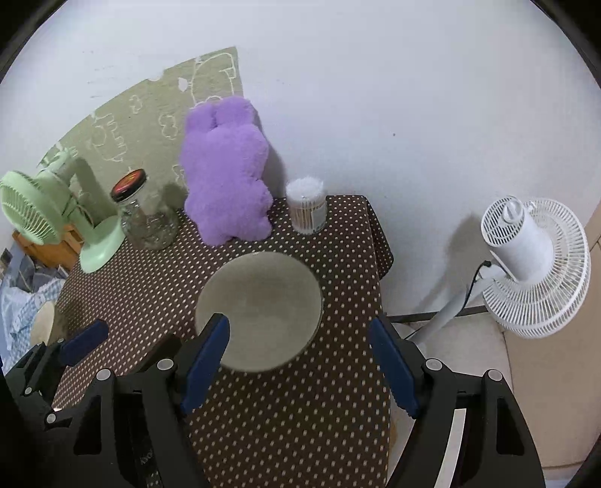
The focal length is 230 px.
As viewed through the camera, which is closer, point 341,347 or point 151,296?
point 341,347

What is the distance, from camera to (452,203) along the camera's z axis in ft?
1.31

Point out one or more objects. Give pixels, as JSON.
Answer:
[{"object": "tipped bowl", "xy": [43, 323]}, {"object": "upright bowl", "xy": [259, 310]}]

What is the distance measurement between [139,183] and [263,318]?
0.904 feet

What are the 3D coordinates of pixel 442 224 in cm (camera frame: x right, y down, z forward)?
(32.6, -7.4, 44.9)

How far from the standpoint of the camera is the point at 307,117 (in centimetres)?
30.1

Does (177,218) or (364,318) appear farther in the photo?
(177,218)

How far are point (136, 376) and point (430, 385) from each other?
11.2cm

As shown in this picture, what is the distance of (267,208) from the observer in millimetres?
322

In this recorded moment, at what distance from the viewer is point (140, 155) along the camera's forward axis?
0.34 metres

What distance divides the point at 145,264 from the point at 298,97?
0.38 m

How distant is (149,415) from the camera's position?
46 millimetres

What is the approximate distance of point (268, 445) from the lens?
0.591 ft

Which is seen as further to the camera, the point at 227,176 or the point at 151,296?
the point at 151,296

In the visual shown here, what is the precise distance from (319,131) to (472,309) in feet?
3.48

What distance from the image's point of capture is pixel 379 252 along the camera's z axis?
1.540ft

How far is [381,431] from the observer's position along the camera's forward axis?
177 millimetres

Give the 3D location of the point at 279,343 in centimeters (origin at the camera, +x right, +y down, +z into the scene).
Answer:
(-1.6, 7.5, 19.2)
